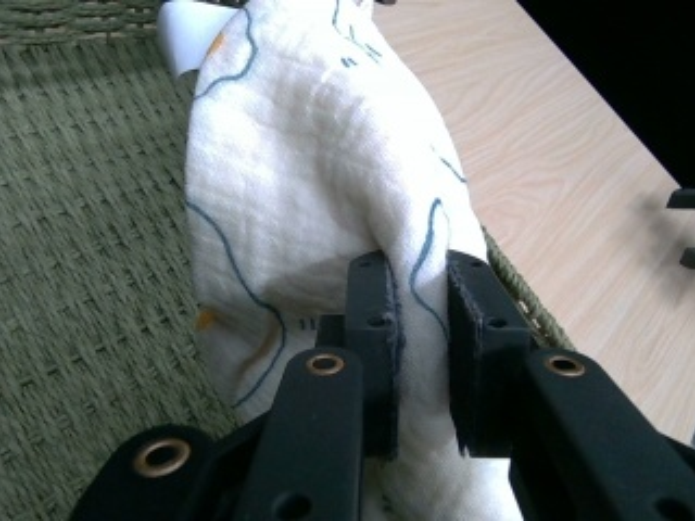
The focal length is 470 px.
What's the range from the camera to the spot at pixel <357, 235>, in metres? 0.109
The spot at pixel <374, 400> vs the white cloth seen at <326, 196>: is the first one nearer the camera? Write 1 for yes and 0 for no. 1
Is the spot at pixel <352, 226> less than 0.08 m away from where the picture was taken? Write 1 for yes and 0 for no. 0
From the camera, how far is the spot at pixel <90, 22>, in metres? 0.299
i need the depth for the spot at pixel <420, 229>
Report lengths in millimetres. 94
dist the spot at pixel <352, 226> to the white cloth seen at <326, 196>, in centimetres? 1.0
